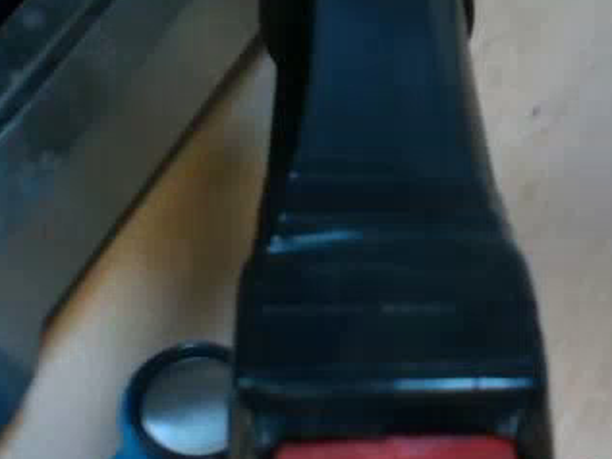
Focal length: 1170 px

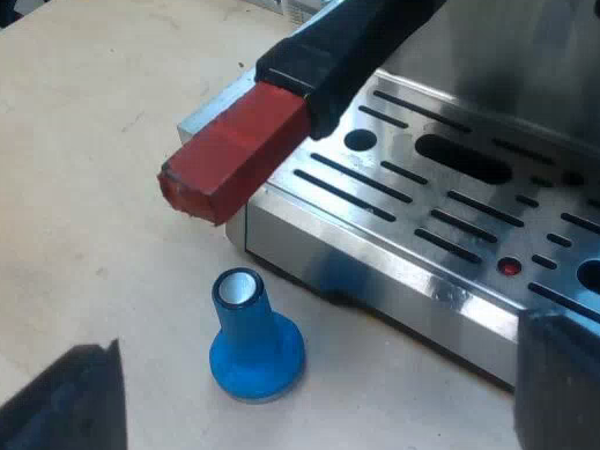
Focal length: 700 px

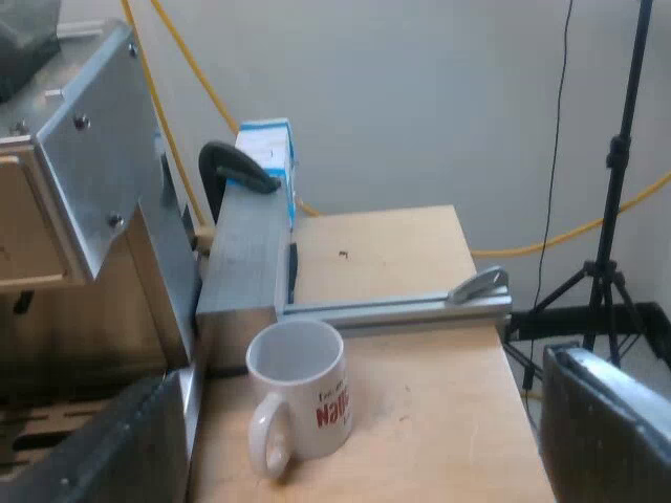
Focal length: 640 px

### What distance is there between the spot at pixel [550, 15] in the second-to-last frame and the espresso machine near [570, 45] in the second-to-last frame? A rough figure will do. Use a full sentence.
The 3D distance between the spot at pixel [550, 15] in the second-to-last frame and the espresso machine near [570, 45] in the second-to-last frame comes to 2 centimeters.

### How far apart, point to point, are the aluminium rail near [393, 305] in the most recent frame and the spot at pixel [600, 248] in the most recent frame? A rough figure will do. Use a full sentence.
The actual distance between the aluminium rail near [393, 305] in the most recent frame and the spot at pixel [600, 248] in the most recent frame is close to 75 centimeters.

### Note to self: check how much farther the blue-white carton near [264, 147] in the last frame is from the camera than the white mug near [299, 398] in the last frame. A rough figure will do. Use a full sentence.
Along the viewing axis, the blue-white carton near [264, 147] in the last frame lies beyond the white mug near [299, 398] in the last frame by 46 centimeters.

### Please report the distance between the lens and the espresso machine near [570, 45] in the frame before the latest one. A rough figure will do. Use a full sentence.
The espresso machine near [570, 45] in the frame before the latest one appears at a camera distance of 35 centimeters.

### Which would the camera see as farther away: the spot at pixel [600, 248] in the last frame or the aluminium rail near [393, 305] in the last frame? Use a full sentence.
Of the spot at pixel [600, 248] in the last frame and the aluminium rail near [393, 305] in the last frame, the more distant from the viewpoint is the spot at pixel [600, 248] in the last frame.

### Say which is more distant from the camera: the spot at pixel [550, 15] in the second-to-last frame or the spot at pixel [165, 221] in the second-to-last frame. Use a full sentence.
Of the spot at pixel [550, 15] in the second-to-last frame and the spot at pixel [165, 221] in the second-to-last frame, the one with the larger depth is the spot at pixel [165, 221] in the second-to-last frame.

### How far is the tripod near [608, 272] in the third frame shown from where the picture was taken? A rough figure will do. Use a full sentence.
The estimated depth of the tripod near [608, 272] in the third frame shown from the camera is 130 centimeters.

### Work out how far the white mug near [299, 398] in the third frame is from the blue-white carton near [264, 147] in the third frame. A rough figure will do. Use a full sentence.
The vector from the white mug near [299, 398] in the third frame to the blue-white carton near [264, 147] in the third frame has a length of 55 centimeters.

